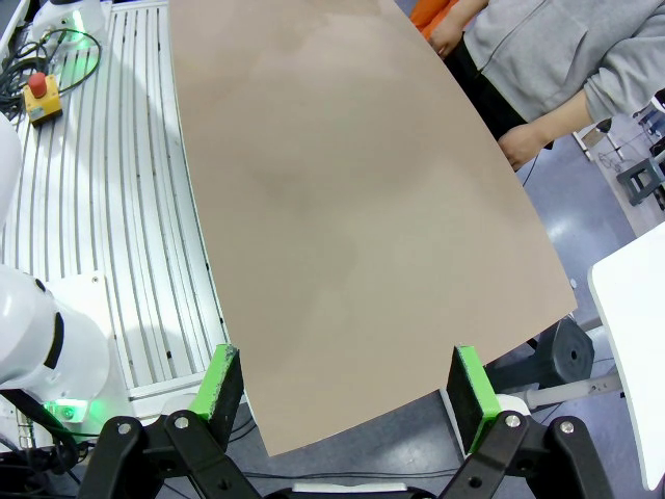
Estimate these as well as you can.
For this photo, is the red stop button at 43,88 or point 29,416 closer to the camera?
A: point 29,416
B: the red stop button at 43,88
A
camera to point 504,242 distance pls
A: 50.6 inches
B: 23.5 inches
B
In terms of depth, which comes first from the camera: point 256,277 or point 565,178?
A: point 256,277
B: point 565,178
A
